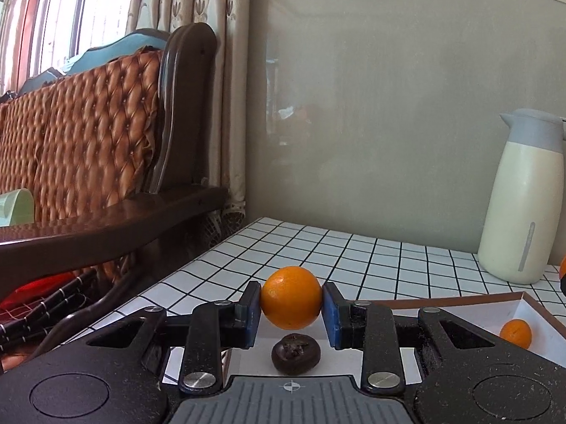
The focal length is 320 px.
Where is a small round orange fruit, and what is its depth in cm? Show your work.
Position in the image: (291, 298)
Edge pixels: (291, 266), (291, 329)
Size in pixels = 329 - 266 = 63 px
Actual size: about 2.9 cm
Distance from the camera = focal length * actual size / size in pixels = 320 * 2.9 / 63 = 14.7 cm
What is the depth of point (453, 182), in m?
0.536
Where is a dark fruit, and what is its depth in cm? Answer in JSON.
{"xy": [295, 354], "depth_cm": 24.2}
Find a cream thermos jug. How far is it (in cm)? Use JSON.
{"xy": [527, 197], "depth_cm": 37.3}
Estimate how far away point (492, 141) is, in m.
0.490
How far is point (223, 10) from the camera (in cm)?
55.3
